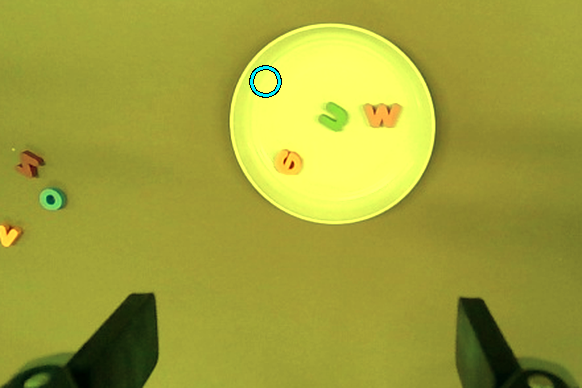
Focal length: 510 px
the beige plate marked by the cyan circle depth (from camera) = 50.3 cm
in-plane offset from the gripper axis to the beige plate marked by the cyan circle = Left by 6.4 cm, then up by 6.0 cm
